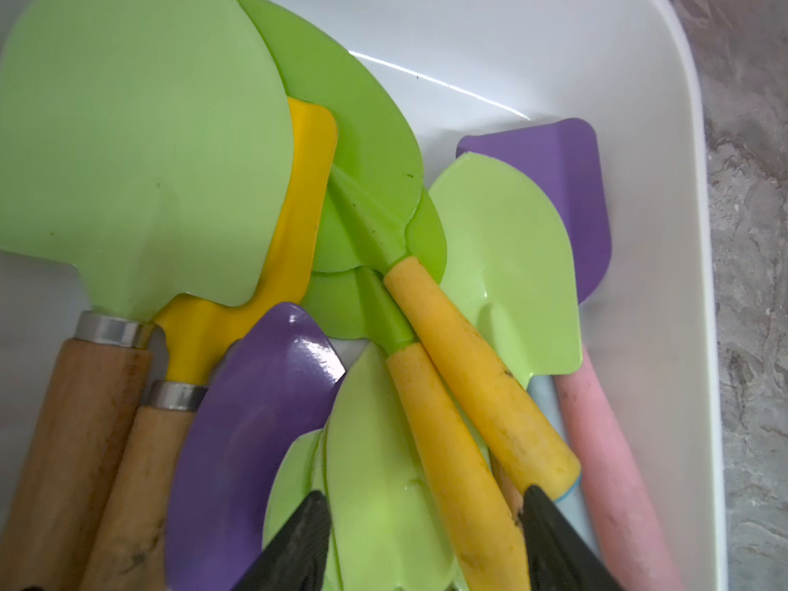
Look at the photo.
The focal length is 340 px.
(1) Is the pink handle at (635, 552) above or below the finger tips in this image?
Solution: Below
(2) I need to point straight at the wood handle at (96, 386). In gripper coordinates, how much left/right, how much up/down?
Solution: 0.096 m to the left and 0.024 m up
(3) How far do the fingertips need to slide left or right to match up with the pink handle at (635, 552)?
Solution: 0.079 m to the right
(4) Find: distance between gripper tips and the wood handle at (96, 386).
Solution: About 0.101 m
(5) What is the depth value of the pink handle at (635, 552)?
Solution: About 0.128 m
